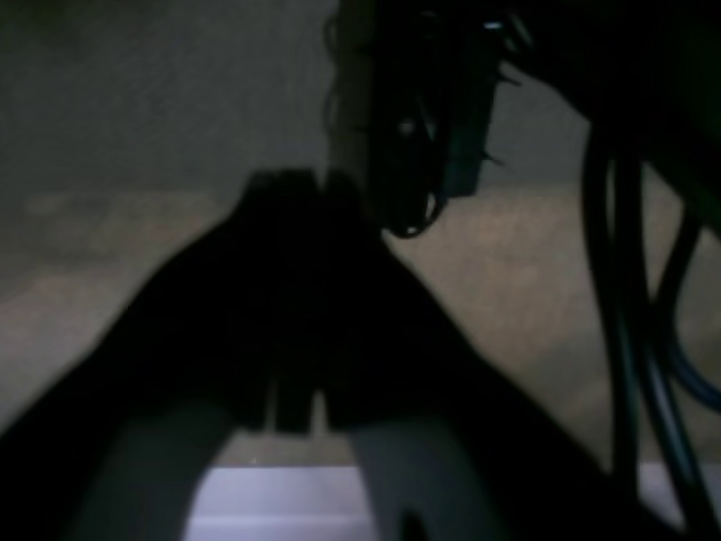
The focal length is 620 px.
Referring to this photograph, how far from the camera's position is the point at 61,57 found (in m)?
0.615

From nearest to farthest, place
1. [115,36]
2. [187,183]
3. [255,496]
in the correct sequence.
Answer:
1. [115,36]
2. [187,183]
3. [255,496]

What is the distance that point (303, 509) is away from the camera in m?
0.987

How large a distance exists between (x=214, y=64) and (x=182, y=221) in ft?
0.684

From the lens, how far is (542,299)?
861 millimetres

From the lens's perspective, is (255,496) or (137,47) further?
(255,496)

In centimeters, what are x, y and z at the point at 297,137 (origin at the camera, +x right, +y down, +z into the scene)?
(-7.3, -15.1, 69.8)

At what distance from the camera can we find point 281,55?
637mm

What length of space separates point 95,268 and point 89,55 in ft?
0.951

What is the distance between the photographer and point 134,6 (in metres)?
0.591

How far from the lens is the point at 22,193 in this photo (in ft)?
2.328

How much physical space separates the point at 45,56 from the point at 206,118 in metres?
0.180

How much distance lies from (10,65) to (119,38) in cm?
12.5

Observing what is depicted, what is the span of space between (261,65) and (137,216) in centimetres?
25.1

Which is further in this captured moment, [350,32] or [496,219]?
[496,219]

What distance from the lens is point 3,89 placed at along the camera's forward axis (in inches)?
24.78

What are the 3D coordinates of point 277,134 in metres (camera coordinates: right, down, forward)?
(-0.096, -0.155, 0.694)

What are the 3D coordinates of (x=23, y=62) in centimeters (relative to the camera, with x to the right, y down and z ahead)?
(-35.8, -22.1, 61.4)

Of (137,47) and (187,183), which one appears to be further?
(187,183)

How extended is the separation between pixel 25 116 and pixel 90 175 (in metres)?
0.097

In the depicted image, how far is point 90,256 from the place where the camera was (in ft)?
2.543

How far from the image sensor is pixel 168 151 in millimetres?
695

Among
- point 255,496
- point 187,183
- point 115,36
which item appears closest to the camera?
point 115,36
